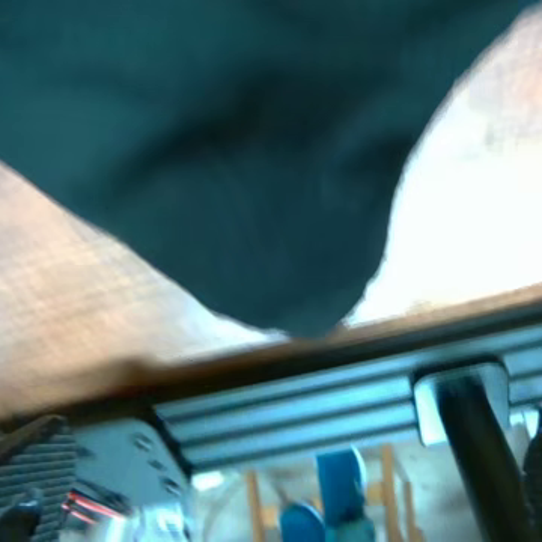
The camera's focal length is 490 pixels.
the black garment at (213,121) left-right relation to gripper = Left.
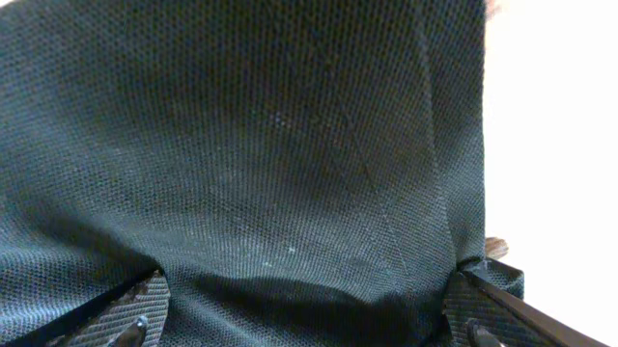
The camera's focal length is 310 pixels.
the dark fabric at (241,138) left-right relation to gripper = Left.
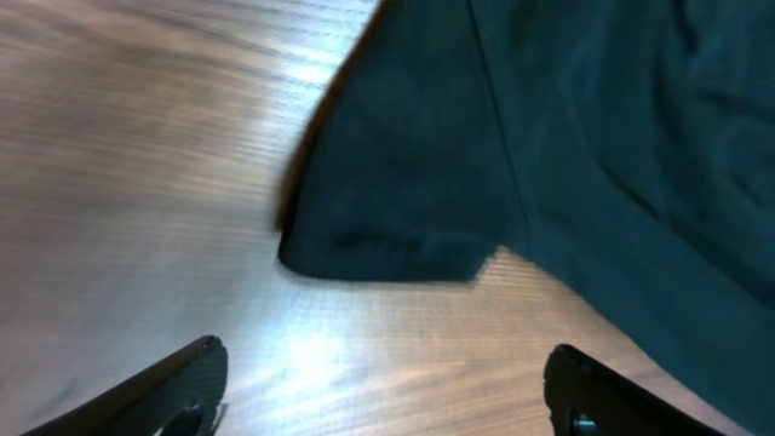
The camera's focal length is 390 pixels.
the black garment at (547,127) left-right relation to gripper = Right.
